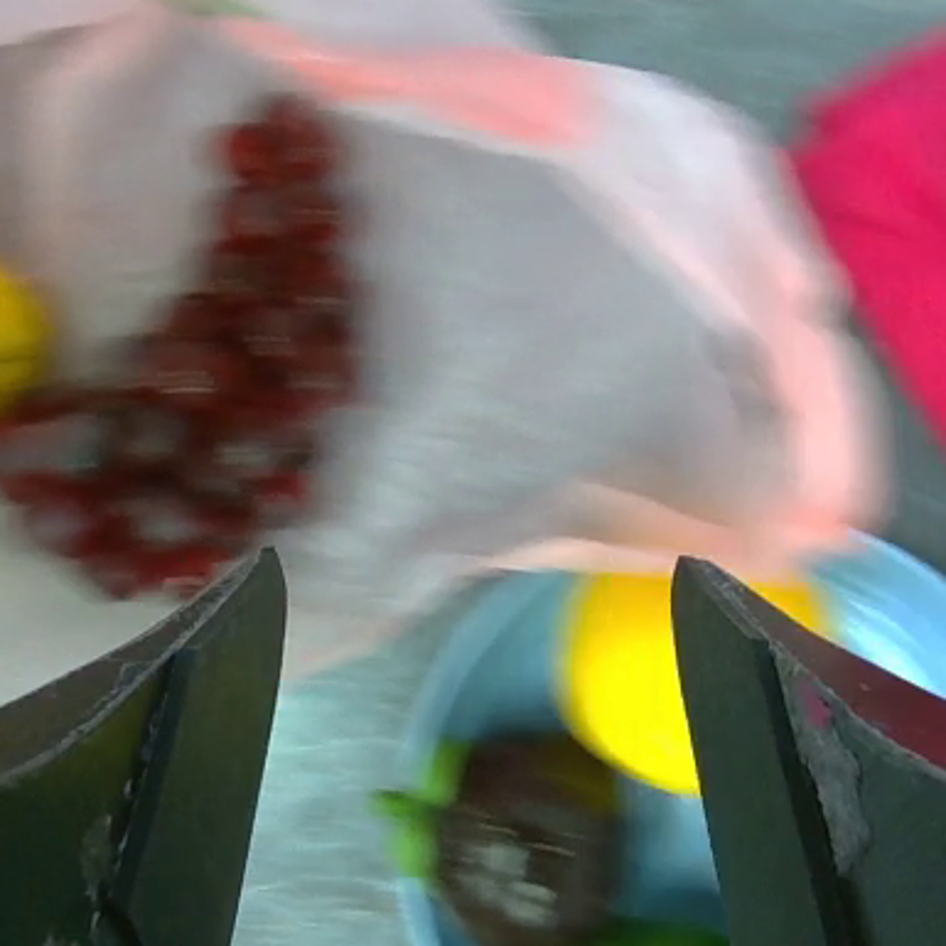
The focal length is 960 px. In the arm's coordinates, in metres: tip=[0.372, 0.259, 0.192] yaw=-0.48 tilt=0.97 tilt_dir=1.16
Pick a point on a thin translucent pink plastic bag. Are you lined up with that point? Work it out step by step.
Thin translucent pink plastic bag: pixel (617, 377)
Where the gripper would land, going straight down: (526, 563)
Error right in the picture ≈ 0.028 m
Error up in the picture ≈ 0.061 m
Picture right, in the arm's axes = (cos(yaw), sin(yaw)) = (cos(-0.48), sin(-0.48)) = (0.887, -0.462)
Picture up, in the arm's axes = (-sin(yaw), cos(yaw)) = (0.462, 0.887)
Move = error right × picture right + error up × picture up = 0.028 × (0.887, -0.462) + 0.061 × (0.462, 0.887) = (0.053, 0.041) m
New position = tip + move = (0.372, 0.259) + (0.053, 0.041) = (0.425, 0.300) m
Length of the move = √(0.053² + 0.041²) = 0.067 m
Lined up (within 0.02 m)? 0.067 ≥ 0.02, so no
